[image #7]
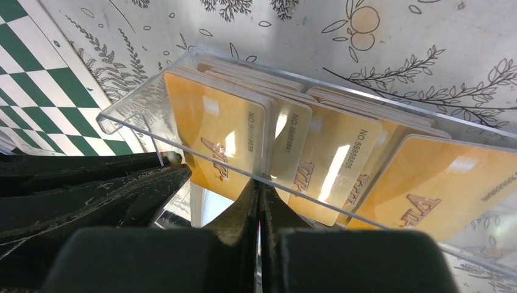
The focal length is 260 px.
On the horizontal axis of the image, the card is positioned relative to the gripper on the right.
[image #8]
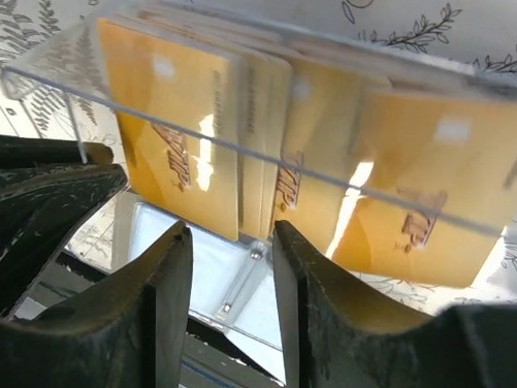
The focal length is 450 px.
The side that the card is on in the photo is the left.
